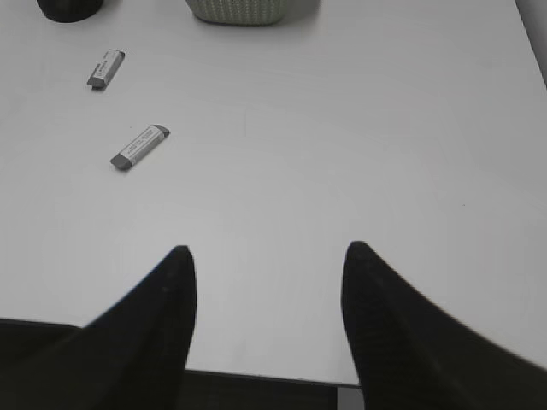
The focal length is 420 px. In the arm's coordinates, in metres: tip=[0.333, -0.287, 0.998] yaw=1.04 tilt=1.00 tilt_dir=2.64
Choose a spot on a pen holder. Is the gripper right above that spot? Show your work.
Pen holder: pixel (223, 12)
Spot straight below the gripper: (281, 392)
Gap right in the picture ≈ -0.056 m
Gap up in the picture ≈ 0.401 m
Picture right, in the arm's axes = (cos(yaw), sin(yaw)) = (cos(1.04), sin(1.04)) = (0.506, 0.862)
Picture up, in the arm's axes = (-sin(yaw), cos(yaw)) = (-0.862, 0.506)
Move = gap right * picture right + gap up * picture up = -0.056 * (0.506, 0.862) + 0.401 * (-0.862, 0.506) = (-0.374, 0.155) m
New position = tip + move = (0.333, -0.287) + (-0.374, 0.155) = (-0.041, -0.132) m
Length of the move = sqrt((-0.374)^2 + 0.155^2) = 0.405 m
Lined up (within 0.02 m)? 0.405 >= 0.02, so no
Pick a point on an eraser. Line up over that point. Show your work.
Eraser: pixel (105, 70)
Spot straight below the gripper: (281, 392)
Gap right in the picture ≈ -0.181 m
Gap up in the picture ≈ 0.319 m
Picture right, in the arm's axes = (cos(yaw), sin(yaw)) = (cos(1.04), sin(1.04)) = (0.506, 0.862)
Picture up, in the arm's axes = (-sin(yaw), cos(yaw)) = (-0.862, 0.506)
Move = gap right * picture right + gap up * picture up = -0.181 * (0.506, 0.862) + 0.319 * (-0.862, 0.506) = (-0.367, 0.005) m
New position = tip + move = (0.333, -0.287) + (-0.367, 0.005) = (-0.034, -0.282) m
Length of the move = sqrt((-0.367)^2 + 0.005^2) = 0.367 m
Lined up before the move (within 0.02 m)? 0.367 >= 0.02, so no
